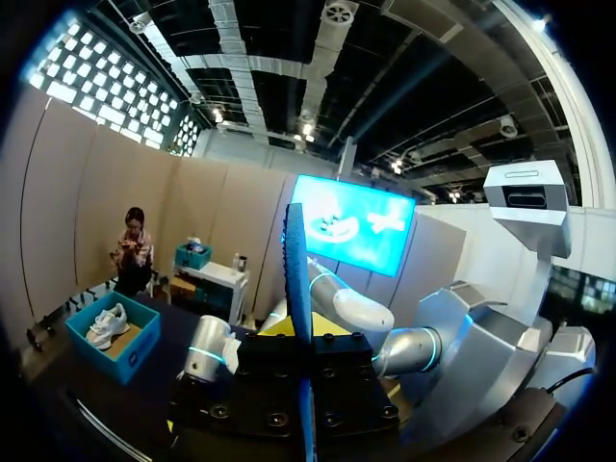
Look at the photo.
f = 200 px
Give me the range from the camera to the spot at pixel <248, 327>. 7.2 feet.
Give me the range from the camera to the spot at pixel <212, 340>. 1.5 feet.
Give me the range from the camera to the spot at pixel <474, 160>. 13.4 feet.
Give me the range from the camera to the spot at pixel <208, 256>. 6.6 feet.
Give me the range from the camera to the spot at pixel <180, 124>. 17.3 feet.
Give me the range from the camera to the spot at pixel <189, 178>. 7.6 feet.
